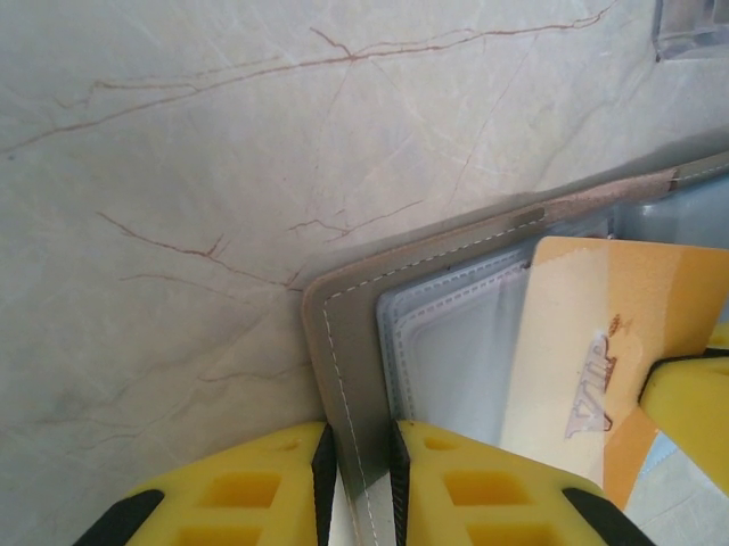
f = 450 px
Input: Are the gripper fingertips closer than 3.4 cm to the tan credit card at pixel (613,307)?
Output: no
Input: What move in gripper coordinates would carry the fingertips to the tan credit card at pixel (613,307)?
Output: 5.7 cm to the right, then 2.1 cm up, then 1.9 cm forward
